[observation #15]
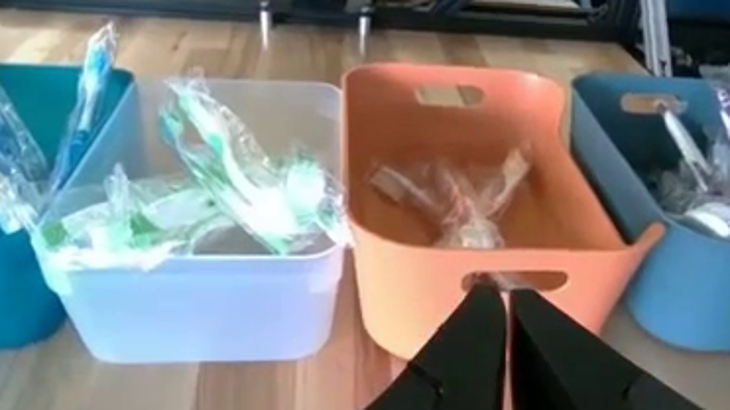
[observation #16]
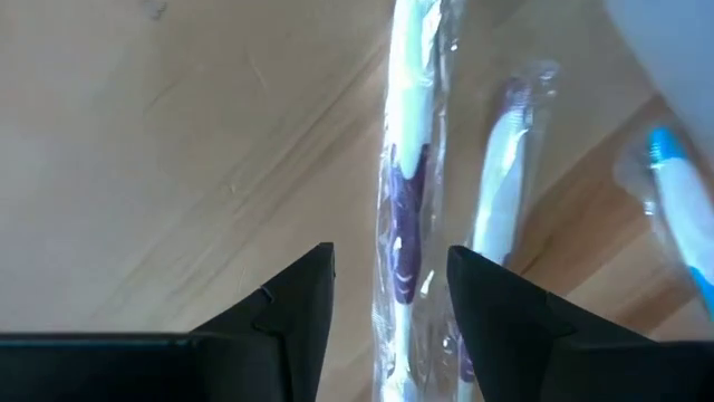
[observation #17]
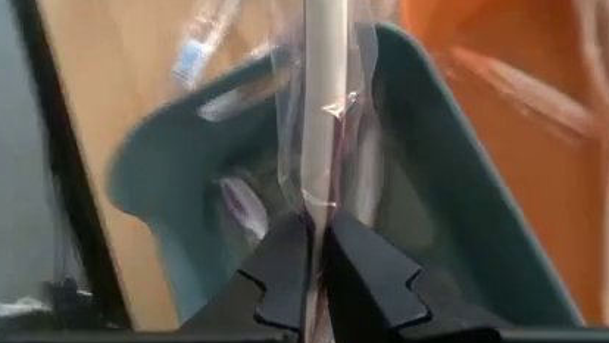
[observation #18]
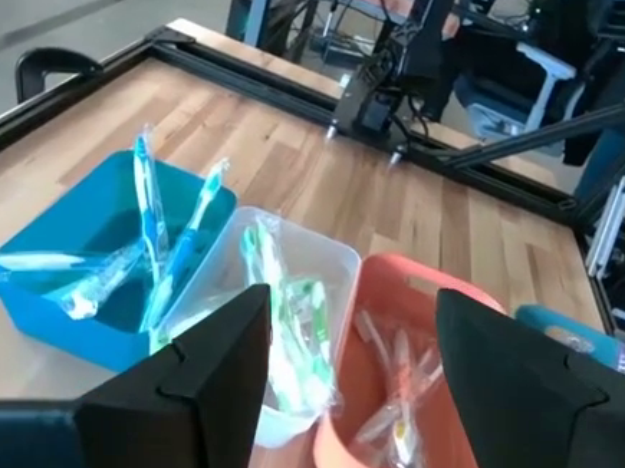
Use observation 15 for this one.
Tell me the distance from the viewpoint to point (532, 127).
426 mm
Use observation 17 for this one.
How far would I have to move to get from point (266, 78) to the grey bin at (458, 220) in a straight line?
106 mm
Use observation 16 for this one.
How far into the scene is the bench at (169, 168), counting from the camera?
118 mm
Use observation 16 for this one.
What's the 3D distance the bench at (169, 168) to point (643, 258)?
182 mm
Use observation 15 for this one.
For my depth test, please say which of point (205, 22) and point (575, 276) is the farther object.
point (205, 22)
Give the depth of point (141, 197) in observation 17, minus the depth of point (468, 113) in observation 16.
89 mm
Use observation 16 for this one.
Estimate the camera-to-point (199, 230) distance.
125 mm
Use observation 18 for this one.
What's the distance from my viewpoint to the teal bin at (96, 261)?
366 mm
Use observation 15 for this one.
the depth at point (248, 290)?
276 mm
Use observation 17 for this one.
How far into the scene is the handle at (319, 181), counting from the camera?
97 mm
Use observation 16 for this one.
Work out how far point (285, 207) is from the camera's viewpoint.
125 mm
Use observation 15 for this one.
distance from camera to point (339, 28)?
735 mm
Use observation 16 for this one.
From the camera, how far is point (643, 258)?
144 mm
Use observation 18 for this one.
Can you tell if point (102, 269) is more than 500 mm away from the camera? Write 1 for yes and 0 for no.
0
